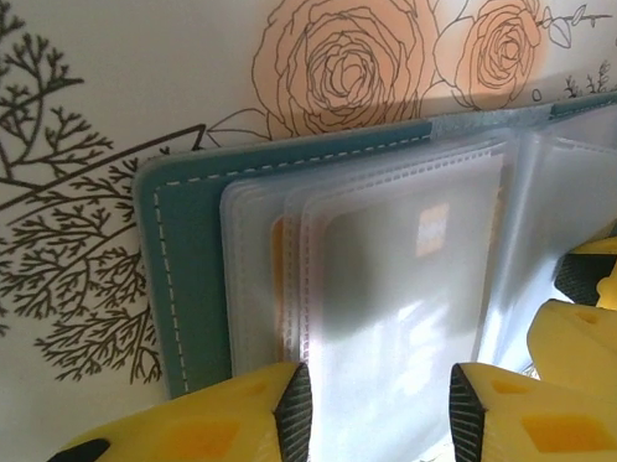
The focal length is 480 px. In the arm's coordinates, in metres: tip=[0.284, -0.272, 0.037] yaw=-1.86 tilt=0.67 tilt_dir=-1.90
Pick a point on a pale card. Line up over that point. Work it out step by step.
Pale card: pixel (388, 280)
Going straight down, the gripper lands at: (352, 356)
Gap right in the image ≈ 0.010 m
Gap up in the image ≈ 0.015 m
Image right, in the arm's axes = (cos(yaw), sin(yaw)) = (cos(-1.86), sin(-1.86)) = (-0.285, -0.958)
Image up, in the arm's axes = (-sin(yaw), cos(yaw)) = (0.958, -0.285)
Move = gap right × image right + gap up × image up = 0.010 × (-0.285, -0.958) + 0.015 × (0.958, -0.285) = (0.012, -0.014) m
Goal = tip + move = (0.284, -0.272) + (0.012, -0.014) = (0.296, -0.286) m
Distance to move = √(0.012² + (-0.014)²) = 0.018 m
Already lined up (within 0.02 m)? 0.018 < 0.02, so yes
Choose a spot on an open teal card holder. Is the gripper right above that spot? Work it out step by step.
Open teal card holder: pixel (186, 280)
Going straight down, the gripper lands at: (352, 356)
Gap right in the image ≈ -0.026 m
Gap up in the image ≈ 0.027 m
Image right, in the arm's axes = (cos(yaw), sin(yaw)) = (cos(-1.86), sin(-1.86)) = (-0.285, -0.958)
Image up, in the arm's axes = (-sin(yaw), cos(yaw)) = (0.958, -0.285)
Move = gap right × image right + gap up × image up = -0.026 × (-0.285, -0.958) + 0.027 × (0.958, -0.285) = (0.033, 0.017) m
Goal = tip + move = (0.284, -0.272) + (0.033, 0.017) = (0.317, -0.255) m
Distance to move = √(0.033² + 0.017²) = 0.037 m
Lined up (within 0.02 m)? 0.037 ≥ 0.02, so no
